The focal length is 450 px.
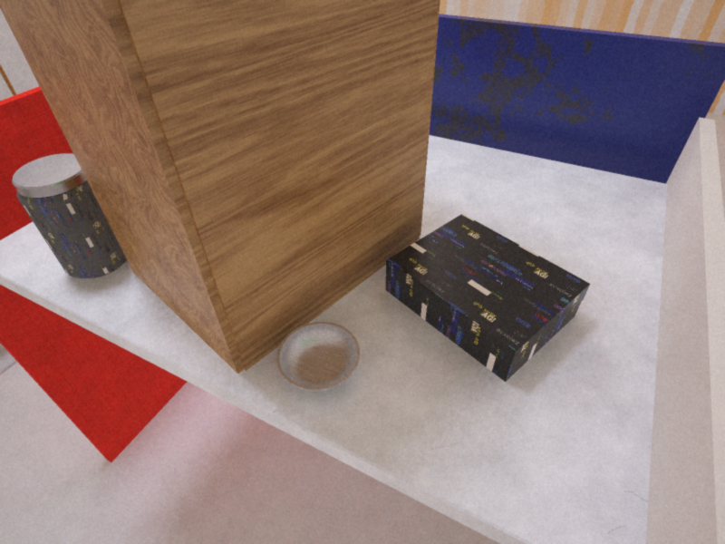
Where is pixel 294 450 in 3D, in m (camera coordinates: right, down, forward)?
(-0.188, 0.490, 1.236)

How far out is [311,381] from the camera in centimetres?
47.4

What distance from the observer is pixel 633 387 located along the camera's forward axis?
464 millimetres

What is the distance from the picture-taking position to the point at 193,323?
0.512 m

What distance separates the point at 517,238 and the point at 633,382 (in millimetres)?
248

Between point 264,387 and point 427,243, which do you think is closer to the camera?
point 264,387

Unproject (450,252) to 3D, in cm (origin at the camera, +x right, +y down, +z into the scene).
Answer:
(10.7, -2.4, 54.6)

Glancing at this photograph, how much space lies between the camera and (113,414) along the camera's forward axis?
1176mm

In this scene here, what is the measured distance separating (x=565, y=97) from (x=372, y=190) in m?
0.502

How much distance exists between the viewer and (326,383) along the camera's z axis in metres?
0.470

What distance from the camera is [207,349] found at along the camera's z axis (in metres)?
0.513

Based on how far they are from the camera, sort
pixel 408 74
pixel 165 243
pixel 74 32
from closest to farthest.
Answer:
pixel 74 32, pixel 165 243, pixel 408 74

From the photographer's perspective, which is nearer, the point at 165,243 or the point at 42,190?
the point at 165,243

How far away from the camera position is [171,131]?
0.307 meters

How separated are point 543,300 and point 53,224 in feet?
1.881

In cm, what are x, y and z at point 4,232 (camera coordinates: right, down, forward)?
(-64.6, -7.1, 81.2)

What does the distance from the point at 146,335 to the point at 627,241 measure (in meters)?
0.650

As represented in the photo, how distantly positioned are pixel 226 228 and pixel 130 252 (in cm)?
24.1

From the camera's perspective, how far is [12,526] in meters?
1.110

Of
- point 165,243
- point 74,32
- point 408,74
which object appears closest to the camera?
point 74,32

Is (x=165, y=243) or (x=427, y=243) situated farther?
(x=427, y=243)

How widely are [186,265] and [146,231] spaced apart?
75 mm

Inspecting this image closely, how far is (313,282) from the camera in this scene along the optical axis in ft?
1.665
